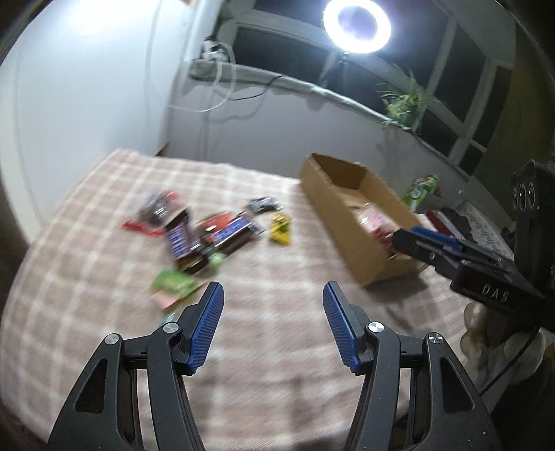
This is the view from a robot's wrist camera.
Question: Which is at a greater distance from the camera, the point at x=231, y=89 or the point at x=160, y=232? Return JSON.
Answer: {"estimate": "point at x=231, y=89"}

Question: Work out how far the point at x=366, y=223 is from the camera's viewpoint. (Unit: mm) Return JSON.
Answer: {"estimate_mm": 273}

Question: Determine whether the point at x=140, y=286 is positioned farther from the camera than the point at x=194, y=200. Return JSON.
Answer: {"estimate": false}

